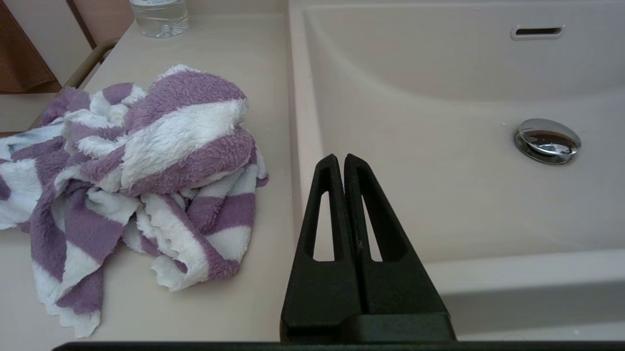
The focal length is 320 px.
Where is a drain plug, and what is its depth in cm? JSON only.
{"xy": [548, 142], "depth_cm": 38.2}
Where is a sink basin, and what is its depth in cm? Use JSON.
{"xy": [422, 82], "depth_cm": 42.8}
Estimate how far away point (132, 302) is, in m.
0.186
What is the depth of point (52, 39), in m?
0.492
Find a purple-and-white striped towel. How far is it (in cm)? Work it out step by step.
Pixel: (135, 169)
Edges: (29, 232), (253, 138)
Apparent size = √((253 − 29)² + (232 − 138)²) = 243 px
True size ≈ 14.7 cm
Distance from the camera = focal length × true size ÷ apparent size = 320 × 14.7 ÷ 243 = 19.4 cm
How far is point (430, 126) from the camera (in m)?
0.404
